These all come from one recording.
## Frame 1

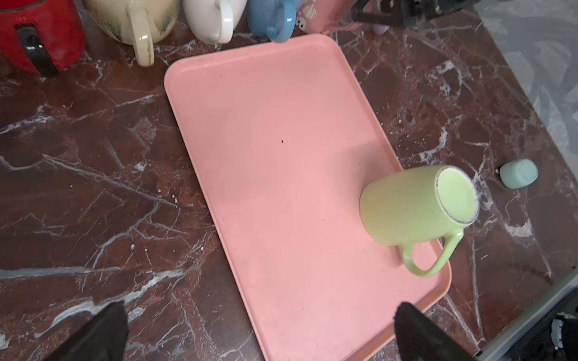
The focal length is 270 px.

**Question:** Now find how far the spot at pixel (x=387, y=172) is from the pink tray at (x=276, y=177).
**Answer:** 17.1 cm

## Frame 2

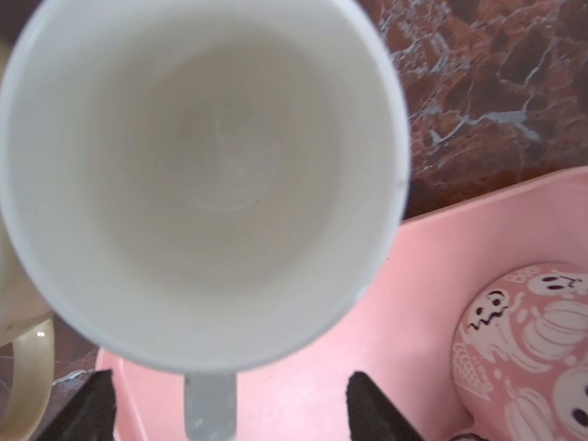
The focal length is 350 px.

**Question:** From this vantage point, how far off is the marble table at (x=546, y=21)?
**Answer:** 17.6 cm

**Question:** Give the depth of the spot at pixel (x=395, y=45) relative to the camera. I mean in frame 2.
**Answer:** 16.7 cm

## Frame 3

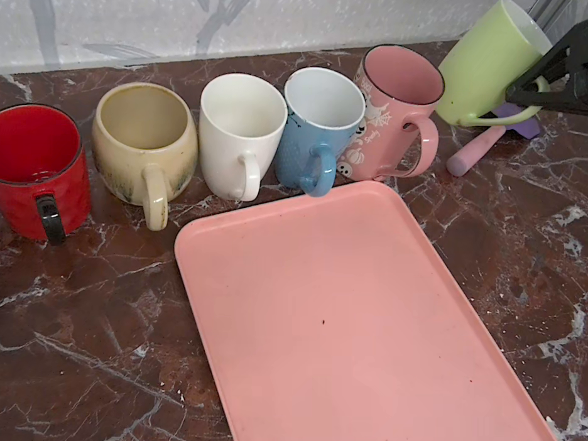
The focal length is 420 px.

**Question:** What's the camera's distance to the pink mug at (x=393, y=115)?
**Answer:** 44.5 cm

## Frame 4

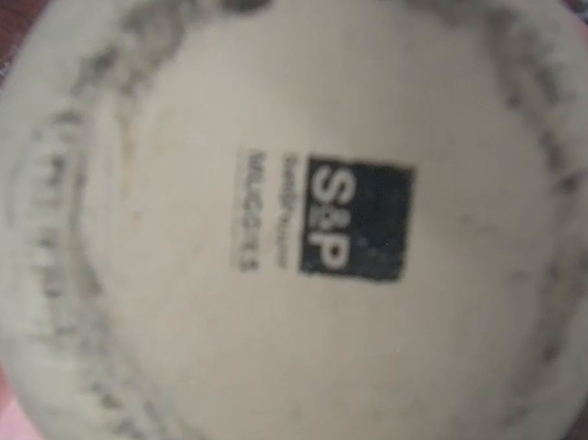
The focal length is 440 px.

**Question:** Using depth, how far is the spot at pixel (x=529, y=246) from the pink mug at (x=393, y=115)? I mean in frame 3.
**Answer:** 23.9 cm

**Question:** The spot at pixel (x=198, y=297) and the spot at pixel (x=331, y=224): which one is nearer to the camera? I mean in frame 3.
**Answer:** The spot at pixel (x=198, y=297)

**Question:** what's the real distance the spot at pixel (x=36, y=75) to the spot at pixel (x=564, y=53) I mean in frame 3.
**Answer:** 55.3 cm

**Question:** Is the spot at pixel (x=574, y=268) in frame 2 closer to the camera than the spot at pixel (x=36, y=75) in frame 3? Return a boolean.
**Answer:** True

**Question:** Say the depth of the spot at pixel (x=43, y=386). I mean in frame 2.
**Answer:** 13.5 cm

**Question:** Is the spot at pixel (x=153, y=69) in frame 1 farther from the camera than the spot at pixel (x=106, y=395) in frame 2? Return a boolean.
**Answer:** True

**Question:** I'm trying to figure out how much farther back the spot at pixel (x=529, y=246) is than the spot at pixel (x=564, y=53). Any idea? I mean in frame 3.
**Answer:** 12.0 cm

